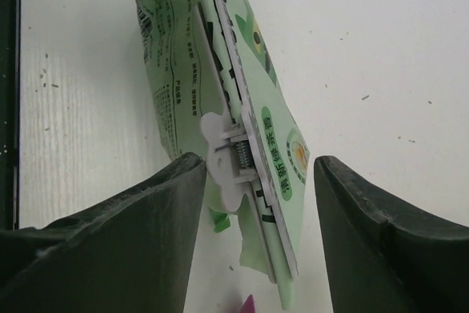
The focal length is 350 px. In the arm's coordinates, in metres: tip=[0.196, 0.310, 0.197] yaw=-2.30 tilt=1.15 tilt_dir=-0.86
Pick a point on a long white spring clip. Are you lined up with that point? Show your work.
Long white spring clip: at (225, 155)
Spot straight below the gripper: (250, 166)
Offset right in the picture ≈ -0.012 m
Offset up in the picture ≈ 0.005 m
Picture right, in the arm's axes = (cos(yaw), sin(yaw)) = (cos(-2.30), sin(-2.30)) = (-0.666, -0.746)
Picture up, in the arm's axes = (-sin(yaw), cos(yaw)) = (0.746, -0.666)
Move = offset right * picture right + offset up * picture up = -0.012 * (-0.666, -0.746) + 0.005 * (0.746, -0.666) = (0.012, 0.006) m
Target = tip + move = (0.196, 0.310) + (0.012, 0.006) = (0.208, 0.316) m
Length of the move = sqrt(0.012^2 + 0.006^2) = 0.013 m
Lined up (within 0.02 m)? 0.013 < 0.02, so yes
